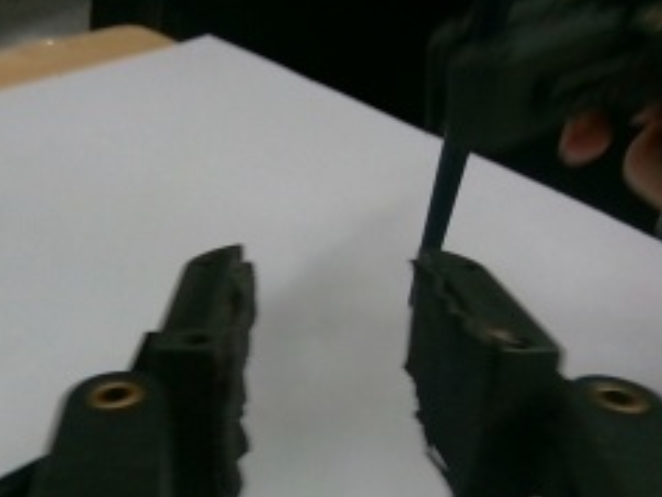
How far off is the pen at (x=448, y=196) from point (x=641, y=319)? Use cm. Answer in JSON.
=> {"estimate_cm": 31.5}
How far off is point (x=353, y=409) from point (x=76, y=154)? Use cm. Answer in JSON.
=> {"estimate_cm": 25.1}
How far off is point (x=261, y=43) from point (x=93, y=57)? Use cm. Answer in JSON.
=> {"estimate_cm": 84.1}
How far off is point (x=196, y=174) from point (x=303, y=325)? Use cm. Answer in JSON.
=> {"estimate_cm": 15.1}
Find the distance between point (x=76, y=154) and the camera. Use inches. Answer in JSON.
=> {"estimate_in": 15.5}
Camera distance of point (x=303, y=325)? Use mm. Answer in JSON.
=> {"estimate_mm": 322}
